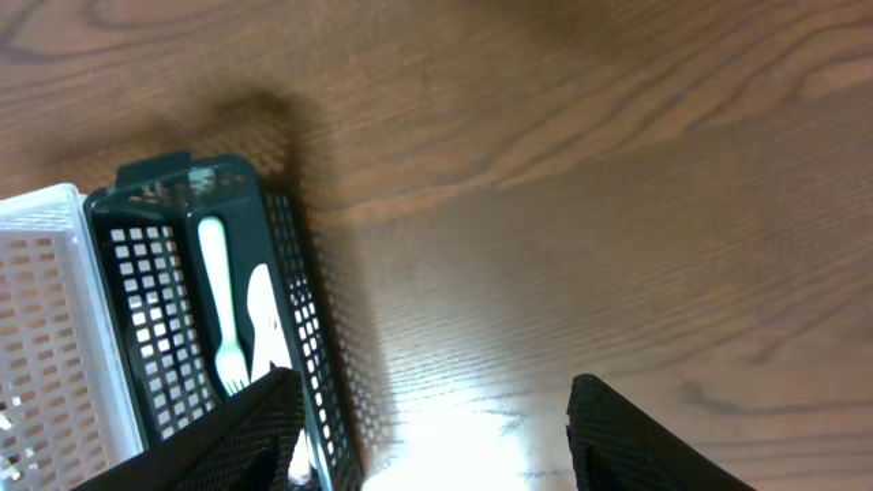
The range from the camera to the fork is 36.3cm.
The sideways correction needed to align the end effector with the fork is 16.6cm left.
